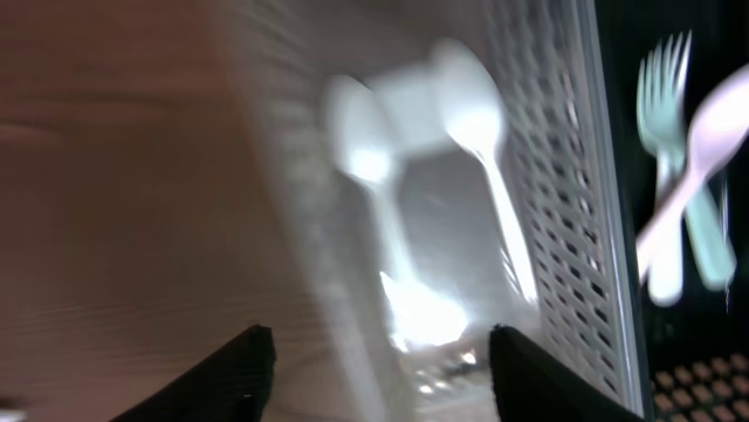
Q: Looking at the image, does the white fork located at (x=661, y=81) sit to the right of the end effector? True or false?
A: true
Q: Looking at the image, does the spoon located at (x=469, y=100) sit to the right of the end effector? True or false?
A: true
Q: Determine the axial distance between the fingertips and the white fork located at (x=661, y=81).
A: 14.9 cm
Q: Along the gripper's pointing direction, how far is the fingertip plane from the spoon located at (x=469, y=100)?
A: 16.2 cm
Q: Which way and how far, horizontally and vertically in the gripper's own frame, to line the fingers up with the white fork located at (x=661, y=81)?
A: 15.8 cm to the right and 4.5 cm up
